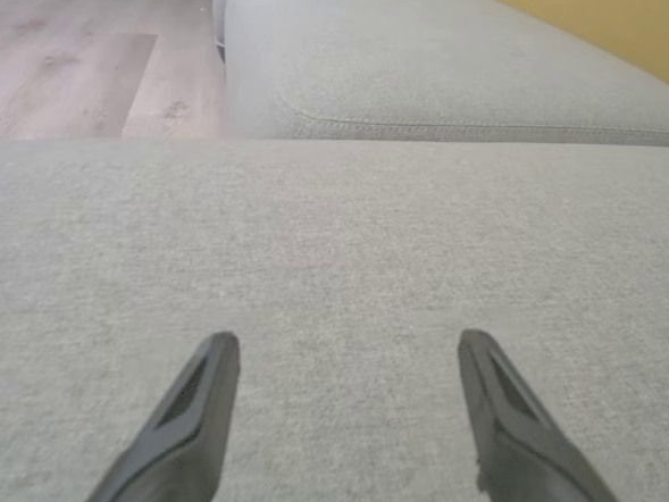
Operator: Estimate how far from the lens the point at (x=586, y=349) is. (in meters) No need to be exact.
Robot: about 0.19 meters
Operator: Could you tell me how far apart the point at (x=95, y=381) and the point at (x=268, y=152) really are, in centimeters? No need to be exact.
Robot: about 20 centimeters
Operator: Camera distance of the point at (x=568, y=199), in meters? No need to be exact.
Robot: about 0.30 meters
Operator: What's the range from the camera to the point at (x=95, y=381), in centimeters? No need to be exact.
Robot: about 17 centimeters
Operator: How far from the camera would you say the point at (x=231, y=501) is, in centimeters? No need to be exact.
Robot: about 14 centimeters
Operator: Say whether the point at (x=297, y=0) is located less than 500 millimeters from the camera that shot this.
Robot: no
